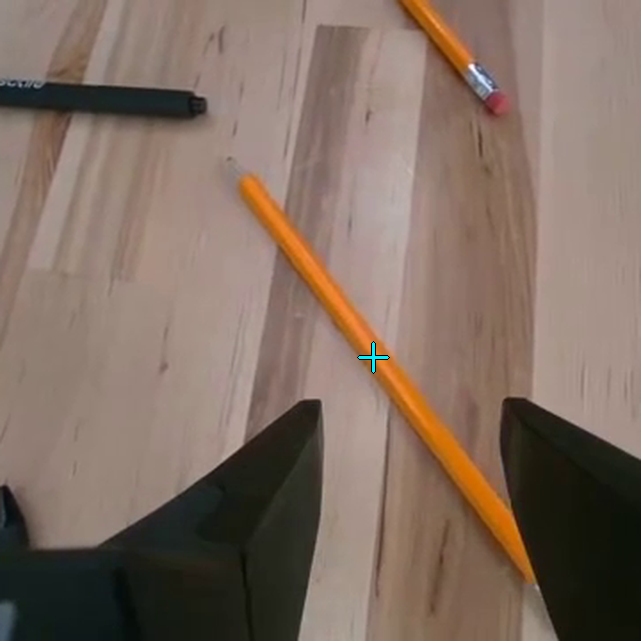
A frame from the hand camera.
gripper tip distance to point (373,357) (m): 0.072
